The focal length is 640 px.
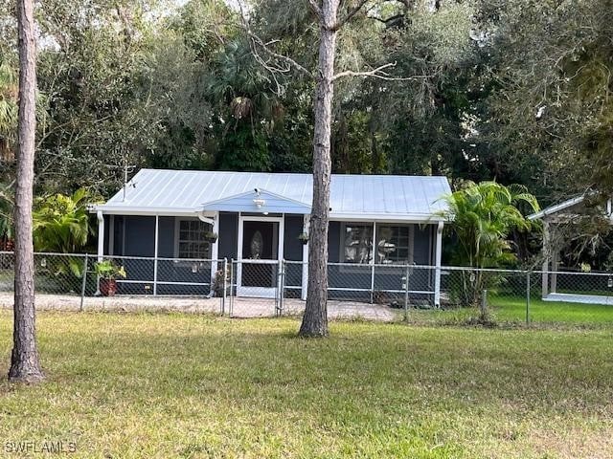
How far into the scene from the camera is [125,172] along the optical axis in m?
16.6

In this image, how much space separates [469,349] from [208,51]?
70.9 ft

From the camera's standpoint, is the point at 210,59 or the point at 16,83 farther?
the point at 210,59

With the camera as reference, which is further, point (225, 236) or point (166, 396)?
point (225, 236)

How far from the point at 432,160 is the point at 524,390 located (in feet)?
58.6

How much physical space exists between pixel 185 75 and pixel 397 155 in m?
8.80

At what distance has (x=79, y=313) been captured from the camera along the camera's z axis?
40.5 ft

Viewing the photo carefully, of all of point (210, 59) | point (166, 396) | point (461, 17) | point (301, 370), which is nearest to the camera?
point (166, 396)

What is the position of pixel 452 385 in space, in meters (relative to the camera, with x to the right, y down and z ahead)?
(1.57, 1.68, 6.89)

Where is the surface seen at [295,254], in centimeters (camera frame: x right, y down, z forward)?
(-29, 67, 1691)

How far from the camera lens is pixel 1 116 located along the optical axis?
43.0 feet

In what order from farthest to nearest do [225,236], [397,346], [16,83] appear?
[225,236] > [16,83] > [397,346]

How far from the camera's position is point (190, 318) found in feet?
39.4

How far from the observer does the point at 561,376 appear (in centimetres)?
759

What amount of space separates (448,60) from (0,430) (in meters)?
19.8

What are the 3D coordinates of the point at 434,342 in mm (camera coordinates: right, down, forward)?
(1959, 1739, 9836)

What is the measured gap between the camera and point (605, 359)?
881 centimetres

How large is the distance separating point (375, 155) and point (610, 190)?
20.8 m

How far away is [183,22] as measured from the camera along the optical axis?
27297 millimetres

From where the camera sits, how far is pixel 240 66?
23281 mm

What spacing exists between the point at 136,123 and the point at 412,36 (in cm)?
1047

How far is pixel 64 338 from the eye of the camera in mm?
9344

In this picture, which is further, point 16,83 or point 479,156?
point 479,156
